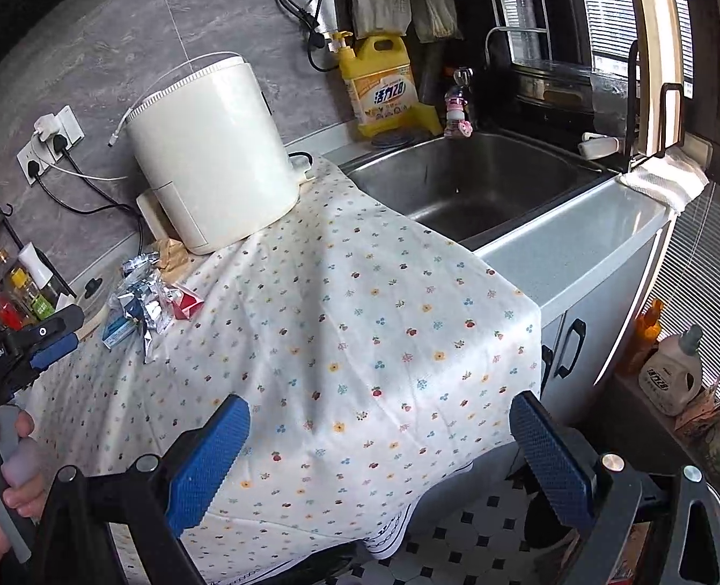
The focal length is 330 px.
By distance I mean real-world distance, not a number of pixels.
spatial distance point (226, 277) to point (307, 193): 7.3 in.
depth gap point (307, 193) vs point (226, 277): 3.7 in.
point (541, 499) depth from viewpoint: 30.6 in.
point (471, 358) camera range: 9.1 in.
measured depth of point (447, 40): 21.4 in.
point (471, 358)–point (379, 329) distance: 3.1 in.
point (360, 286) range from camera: 12.0 in.
